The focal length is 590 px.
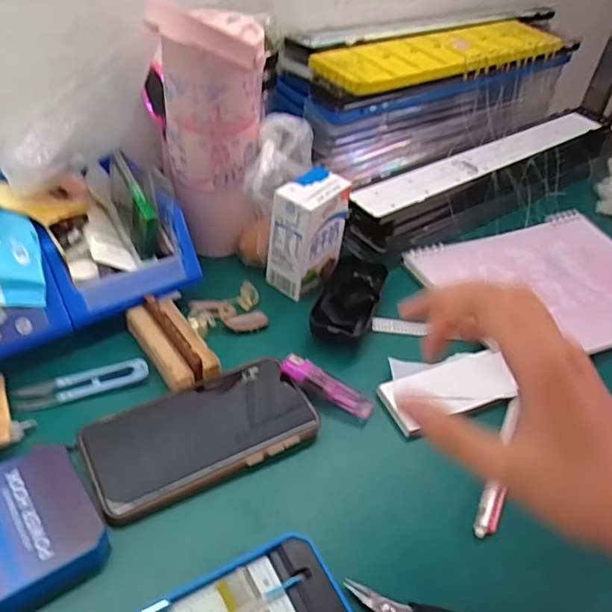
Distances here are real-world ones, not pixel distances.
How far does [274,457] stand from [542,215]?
484mm

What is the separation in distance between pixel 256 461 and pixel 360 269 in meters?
0.248

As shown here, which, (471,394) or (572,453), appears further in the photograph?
(471,394)

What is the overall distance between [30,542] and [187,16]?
1.257 ft

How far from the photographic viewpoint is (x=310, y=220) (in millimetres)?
510

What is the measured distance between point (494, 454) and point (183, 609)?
8.19 inches

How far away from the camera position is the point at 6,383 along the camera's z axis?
456 millimetres

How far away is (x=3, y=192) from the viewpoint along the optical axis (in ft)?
1.575

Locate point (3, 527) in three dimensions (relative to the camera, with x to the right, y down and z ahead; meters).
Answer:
(-0.184, 0.134, 0.356)

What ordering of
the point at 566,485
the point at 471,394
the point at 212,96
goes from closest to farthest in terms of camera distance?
the point at 566,485
the point at 471,394
the point at 212,96

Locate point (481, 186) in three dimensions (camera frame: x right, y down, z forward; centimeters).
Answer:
(19.9, -13.6, 66.4)

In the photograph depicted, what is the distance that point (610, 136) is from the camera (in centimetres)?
79.2

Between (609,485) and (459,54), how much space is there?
22.48 inches

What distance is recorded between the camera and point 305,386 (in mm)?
471

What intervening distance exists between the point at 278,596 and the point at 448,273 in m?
0.373

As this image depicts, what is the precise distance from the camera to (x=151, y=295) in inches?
19.96

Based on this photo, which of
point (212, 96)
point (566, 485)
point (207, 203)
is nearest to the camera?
point (566, 485)

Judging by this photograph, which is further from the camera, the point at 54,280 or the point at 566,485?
the point at 54,280

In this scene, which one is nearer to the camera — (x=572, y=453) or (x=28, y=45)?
(x=572, y=453)

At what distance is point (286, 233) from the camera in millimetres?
533

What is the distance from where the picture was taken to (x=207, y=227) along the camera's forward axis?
0.585 meters

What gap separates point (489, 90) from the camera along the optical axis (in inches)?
27.80

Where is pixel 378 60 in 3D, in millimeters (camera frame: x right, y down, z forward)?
(80, -272, 648)
